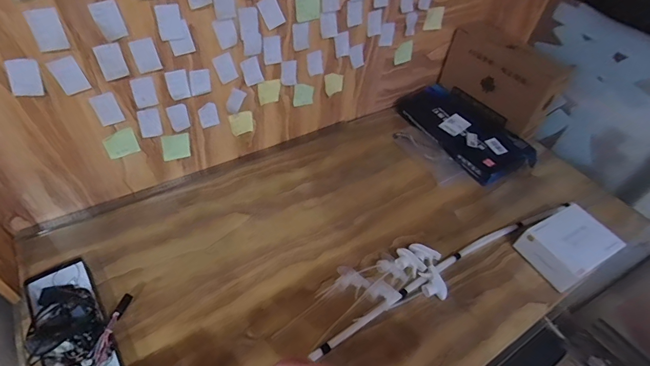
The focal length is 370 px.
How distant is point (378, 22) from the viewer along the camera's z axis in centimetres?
115.9

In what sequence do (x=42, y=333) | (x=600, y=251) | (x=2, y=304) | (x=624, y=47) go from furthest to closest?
(x=624, y=47), (x=600, y=251), (x=2, y=304), (x=42, y=333)

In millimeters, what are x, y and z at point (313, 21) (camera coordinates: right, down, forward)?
(-32, -451, 1036)

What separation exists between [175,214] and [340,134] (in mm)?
609

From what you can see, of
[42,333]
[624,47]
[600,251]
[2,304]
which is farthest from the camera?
[624,47]

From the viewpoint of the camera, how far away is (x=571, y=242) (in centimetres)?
103.2

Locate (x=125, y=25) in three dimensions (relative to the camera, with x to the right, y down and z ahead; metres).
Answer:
(-0.422, -0.332, 0.786)

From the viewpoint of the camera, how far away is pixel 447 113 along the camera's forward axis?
1.401 metres

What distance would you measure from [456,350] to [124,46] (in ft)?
3.382

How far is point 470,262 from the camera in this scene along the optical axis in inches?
41.42

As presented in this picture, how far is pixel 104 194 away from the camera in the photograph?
1.046 meters

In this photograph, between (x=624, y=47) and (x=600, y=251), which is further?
(x=624, y=47)

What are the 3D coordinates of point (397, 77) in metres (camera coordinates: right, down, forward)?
(0.275, -0.400, 1.411)

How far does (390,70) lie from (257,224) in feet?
2.424

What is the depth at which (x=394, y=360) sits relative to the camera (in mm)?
859

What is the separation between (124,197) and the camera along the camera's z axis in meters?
1.081

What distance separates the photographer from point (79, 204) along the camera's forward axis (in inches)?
40.40

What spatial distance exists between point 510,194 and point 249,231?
34.76 inches

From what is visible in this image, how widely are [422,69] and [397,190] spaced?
51.1 cm

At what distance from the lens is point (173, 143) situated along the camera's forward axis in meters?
1.048

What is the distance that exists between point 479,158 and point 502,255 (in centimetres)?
35.5

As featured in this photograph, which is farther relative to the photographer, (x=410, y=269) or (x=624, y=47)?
(x=624, y=47)

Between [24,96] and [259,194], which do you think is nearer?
[24,96]
